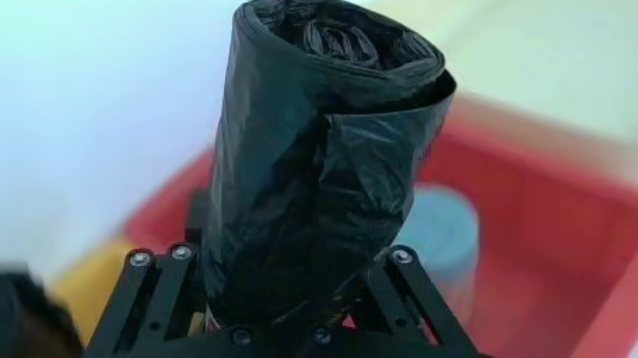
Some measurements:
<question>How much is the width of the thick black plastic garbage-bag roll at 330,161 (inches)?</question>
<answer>My estimate is 1.6 inches.</answer>
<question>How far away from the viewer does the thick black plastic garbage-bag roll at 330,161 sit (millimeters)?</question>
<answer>I'd estimate 103 millimeters.</answer>
